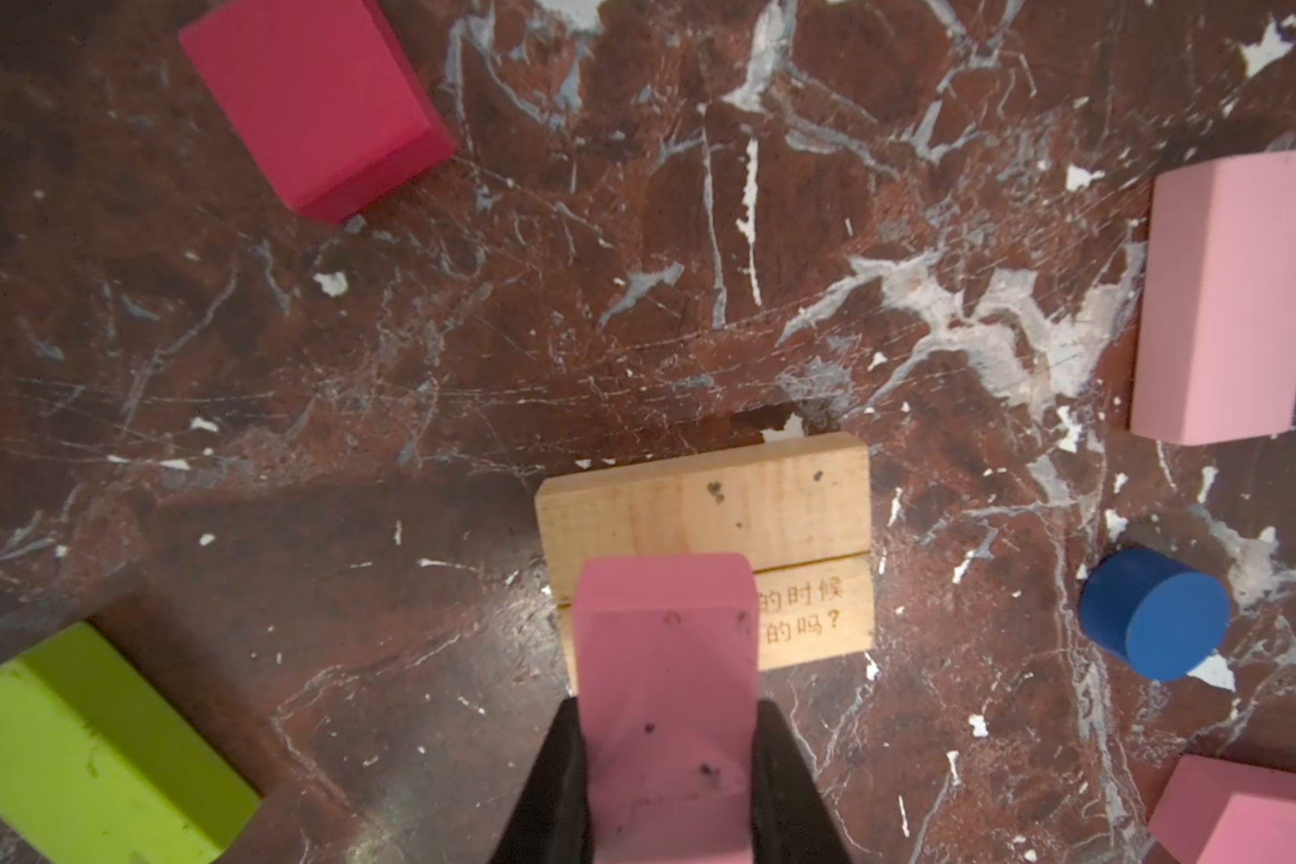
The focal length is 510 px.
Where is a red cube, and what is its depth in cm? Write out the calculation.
Location: (299, 60)
Endpoints: (241, 136), (398, 43)
Apparent size = sqrt((398 - 241)^2 + (136 - 43)^2) = 182 px
Real size: about 3.1 cm
Depth = focal length * real size / apparent size = 510 * 3.1 / 182 = 8.7 cm
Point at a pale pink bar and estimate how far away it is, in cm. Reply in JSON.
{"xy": [1238, 222], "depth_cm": 11.2}
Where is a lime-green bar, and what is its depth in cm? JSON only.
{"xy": [87, 764], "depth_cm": 11.2}
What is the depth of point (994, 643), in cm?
14.8
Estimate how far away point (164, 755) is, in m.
0.12
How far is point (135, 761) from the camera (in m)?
0.12
